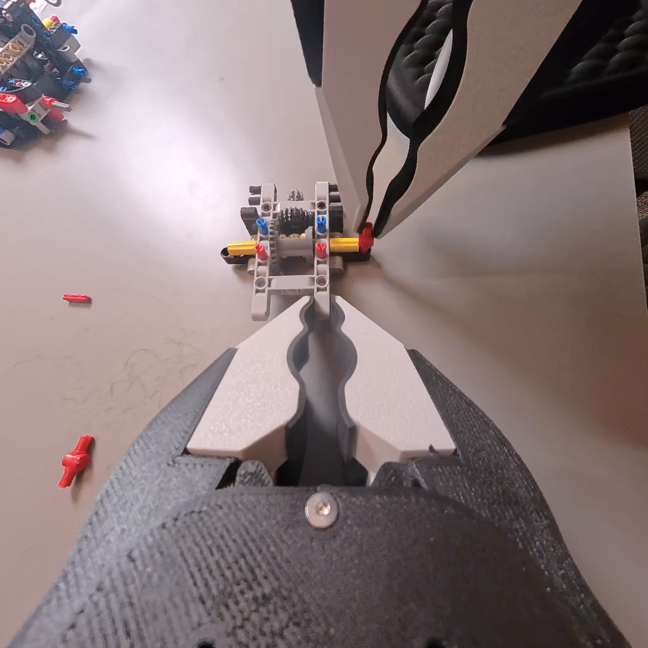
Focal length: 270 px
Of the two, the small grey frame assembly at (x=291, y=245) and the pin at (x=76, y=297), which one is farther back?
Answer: the pin
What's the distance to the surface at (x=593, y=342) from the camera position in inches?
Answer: around 5.4 inches
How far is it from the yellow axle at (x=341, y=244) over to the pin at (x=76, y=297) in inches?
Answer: around 6.6 inches
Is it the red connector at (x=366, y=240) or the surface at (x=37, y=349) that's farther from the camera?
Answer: the surface at (x=37, y=349)
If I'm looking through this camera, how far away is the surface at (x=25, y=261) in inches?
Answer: around 7.3 inches
